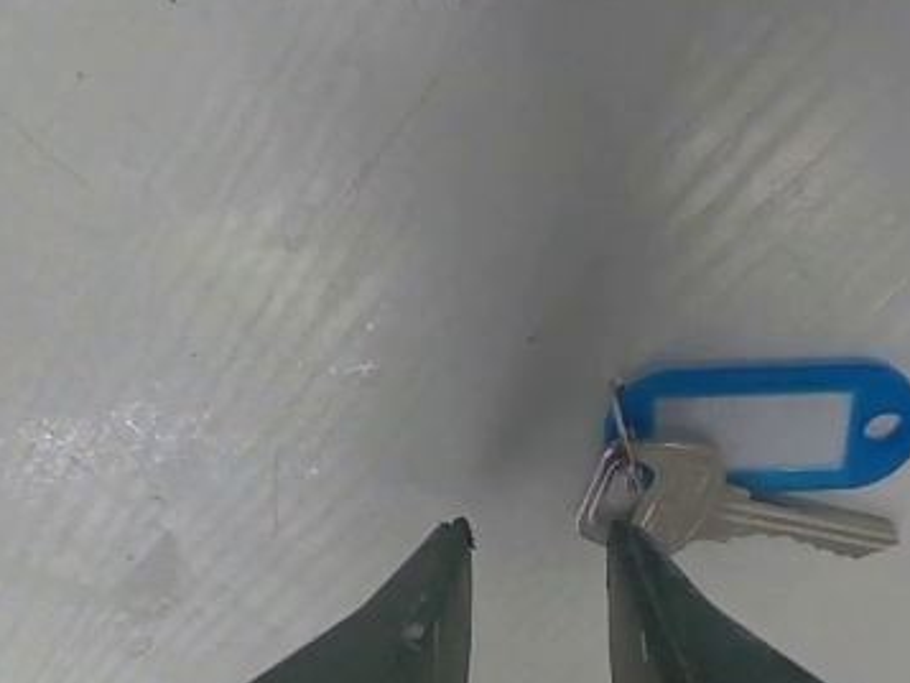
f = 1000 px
[request] Please tell me the depth of the blue tag as seen from the camera. Answer in centimeters. Just the number.
[reply] 15.2
[request] am I lined up on the blue tag to within 3 cm
(yes/no)
[reply] No.
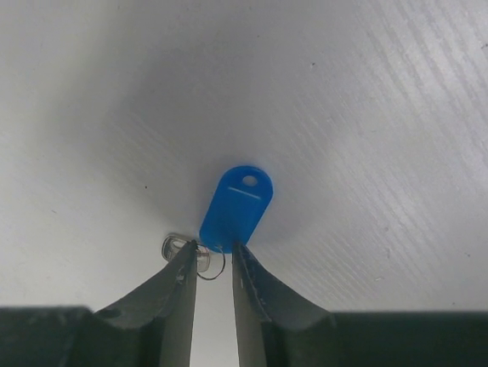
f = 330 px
[request] Please tell me the depth of the blue tag as seen from the camera. Answer in centimeters. Just the number.
[reply] 13.3
[request] am I lined up on the blue tag to within 1.3 cm
(yes/no)
[reply] No.
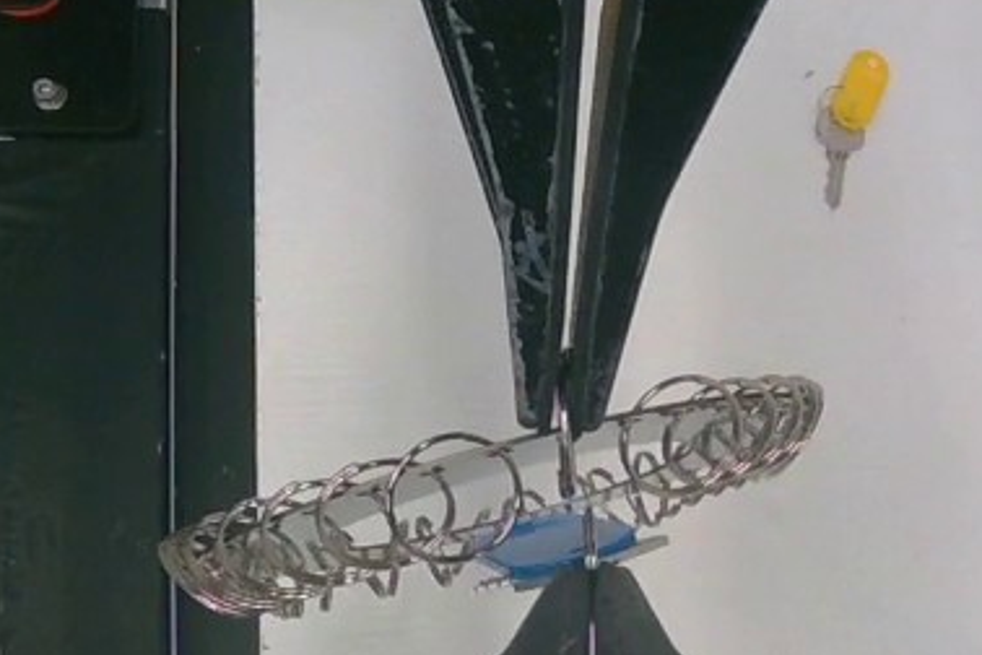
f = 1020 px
[request] Please tell me the depth of the yellow key as seen from the camera. Answer in centimeters. Just the number.
[reply] 50.4
